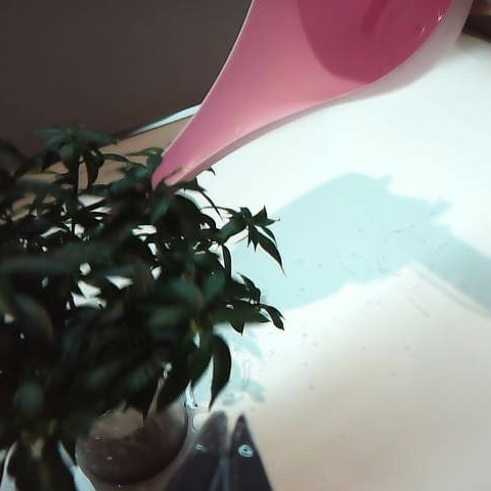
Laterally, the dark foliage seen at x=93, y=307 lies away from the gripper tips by 7.5 cm to the left.
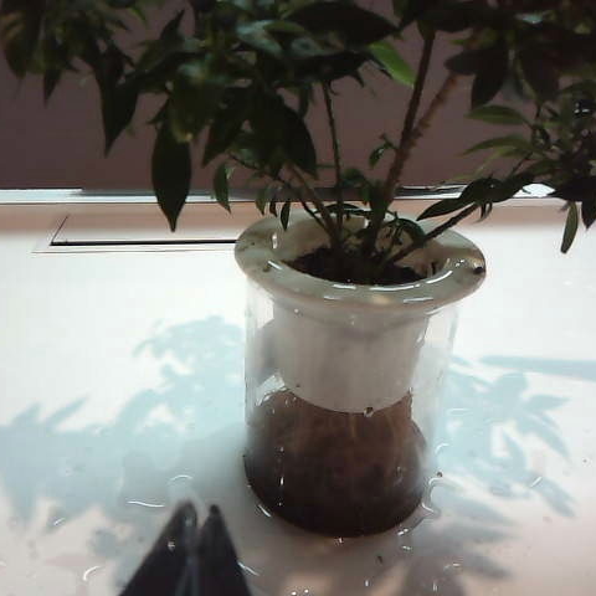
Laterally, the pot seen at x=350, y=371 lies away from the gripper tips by 5.0 cm to the right.
